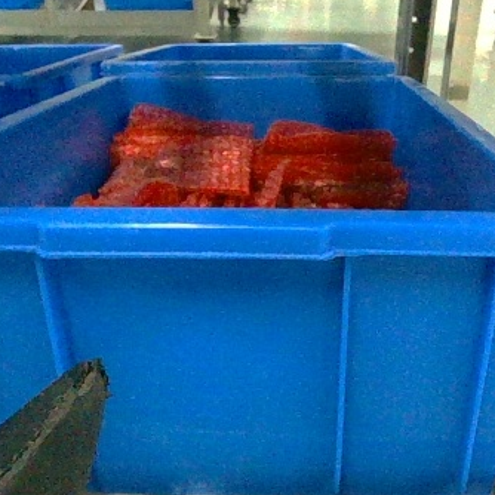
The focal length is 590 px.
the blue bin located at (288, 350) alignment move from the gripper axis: 1.1 centimetres to the left, then 11.2 centimetres down
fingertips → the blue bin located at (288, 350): 17.8 centimetres
